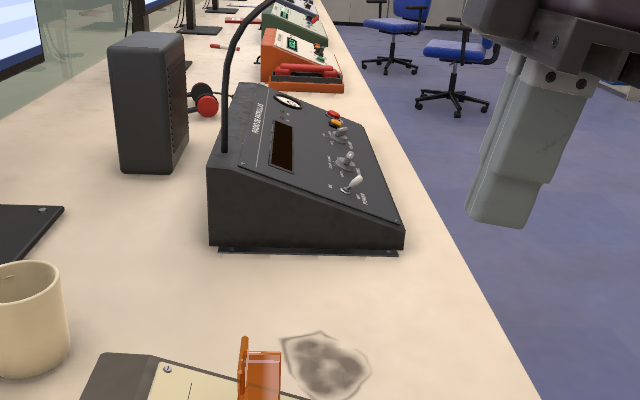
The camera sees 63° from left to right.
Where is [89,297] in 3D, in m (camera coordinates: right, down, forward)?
(-0.289, 0.122, 0.662)

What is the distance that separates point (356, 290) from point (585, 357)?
1.372m

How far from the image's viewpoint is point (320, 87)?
166.6cm

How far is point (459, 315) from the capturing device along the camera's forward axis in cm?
66.9

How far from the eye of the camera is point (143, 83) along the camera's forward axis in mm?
935

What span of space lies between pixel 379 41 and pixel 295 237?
7408mm

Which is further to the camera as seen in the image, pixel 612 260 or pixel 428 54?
pixel 428 54

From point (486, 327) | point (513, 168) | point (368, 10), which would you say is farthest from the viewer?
point (368, 10)

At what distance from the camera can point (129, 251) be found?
76.4 centimetres

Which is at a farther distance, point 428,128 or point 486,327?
point 428,128

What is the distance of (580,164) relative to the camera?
3.412 metres

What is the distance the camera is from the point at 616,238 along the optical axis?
2505mm

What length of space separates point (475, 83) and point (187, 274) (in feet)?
17.213

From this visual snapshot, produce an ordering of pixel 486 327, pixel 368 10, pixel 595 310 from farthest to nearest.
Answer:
1. pixel 368 10
2. pixel 595 310
3. pixel 486 327

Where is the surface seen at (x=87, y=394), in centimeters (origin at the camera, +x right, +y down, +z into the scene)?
(-15.3, 12.8, 34.8)

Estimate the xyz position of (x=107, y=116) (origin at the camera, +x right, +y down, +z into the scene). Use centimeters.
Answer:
(-53.8, -21.2, 133.6)

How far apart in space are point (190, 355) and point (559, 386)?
140.4 centimetres

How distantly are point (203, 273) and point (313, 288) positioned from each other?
0.503 feet

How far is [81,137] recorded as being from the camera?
1187 mm

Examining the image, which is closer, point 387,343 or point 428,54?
point 387,343

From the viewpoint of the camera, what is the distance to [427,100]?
15.470 feet

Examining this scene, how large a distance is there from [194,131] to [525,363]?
1.254 m

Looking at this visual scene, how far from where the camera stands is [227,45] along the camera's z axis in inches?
93.53
